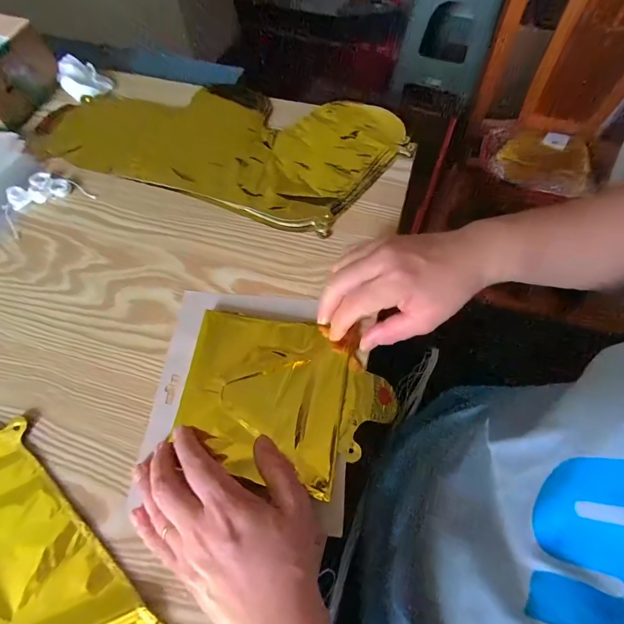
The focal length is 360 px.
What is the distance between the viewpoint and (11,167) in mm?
427

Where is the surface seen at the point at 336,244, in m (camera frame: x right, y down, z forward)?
(0.026, -0.071, 0.378)

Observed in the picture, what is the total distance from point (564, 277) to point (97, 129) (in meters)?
0.553

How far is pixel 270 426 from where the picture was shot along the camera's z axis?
29.4 cm

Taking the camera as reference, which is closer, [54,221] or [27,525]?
[27,525]

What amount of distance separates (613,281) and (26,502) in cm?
50.5

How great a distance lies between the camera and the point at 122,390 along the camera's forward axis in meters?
0.317

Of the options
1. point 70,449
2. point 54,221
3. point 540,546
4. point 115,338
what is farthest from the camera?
point 54,221

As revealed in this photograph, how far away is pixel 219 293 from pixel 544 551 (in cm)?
30.4

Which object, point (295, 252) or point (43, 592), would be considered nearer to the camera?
point (43, 592)

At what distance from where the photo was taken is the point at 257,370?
312 mm

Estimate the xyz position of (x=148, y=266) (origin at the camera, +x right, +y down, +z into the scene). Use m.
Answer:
(-0.169, -0.047, 0.373)

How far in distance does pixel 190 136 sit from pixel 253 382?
336 mm

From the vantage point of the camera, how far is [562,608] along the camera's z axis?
0.524 feet

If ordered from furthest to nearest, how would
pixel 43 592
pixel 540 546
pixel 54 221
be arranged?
pixel 54 221
pixel 43 592
pixel 540 546

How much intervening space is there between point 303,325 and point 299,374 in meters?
0.046

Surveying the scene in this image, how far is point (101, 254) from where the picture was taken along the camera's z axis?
381mm

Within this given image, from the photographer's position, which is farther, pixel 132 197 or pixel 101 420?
pixel 132 197

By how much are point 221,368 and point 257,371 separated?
0.032m

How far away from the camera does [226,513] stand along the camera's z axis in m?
0.228

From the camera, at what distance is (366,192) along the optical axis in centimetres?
41.0

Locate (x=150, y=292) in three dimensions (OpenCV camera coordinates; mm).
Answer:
(-160, -20, 357)

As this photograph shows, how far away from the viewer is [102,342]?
0.337m
